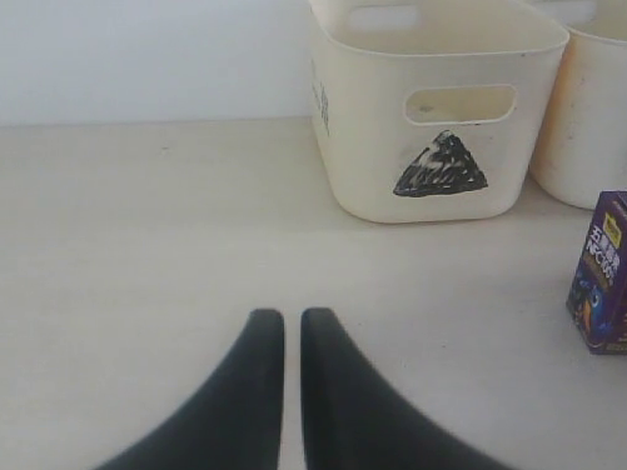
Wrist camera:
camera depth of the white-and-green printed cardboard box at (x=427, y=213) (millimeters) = Not found
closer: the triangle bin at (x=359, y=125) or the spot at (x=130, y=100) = triangle bin at (x=359, y=125)
